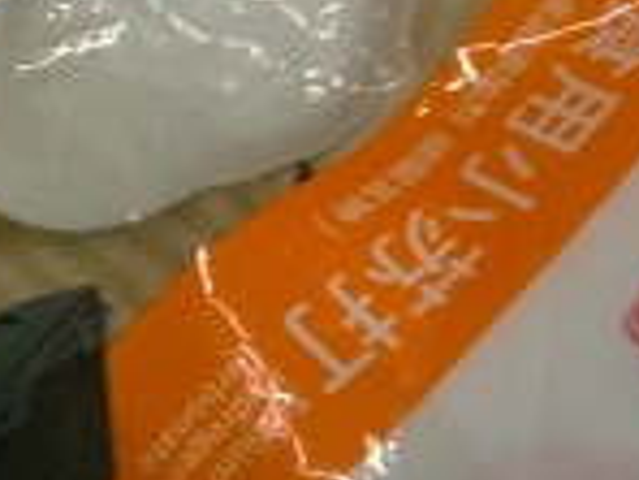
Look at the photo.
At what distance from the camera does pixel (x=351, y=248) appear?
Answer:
Close to 13.0 centimeters.
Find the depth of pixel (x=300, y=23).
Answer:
I'd estimate 15.1 centimeters.
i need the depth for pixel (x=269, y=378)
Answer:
12.2 centimeters.
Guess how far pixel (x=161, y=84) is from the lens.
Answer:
15.3 centimeters, roughly.
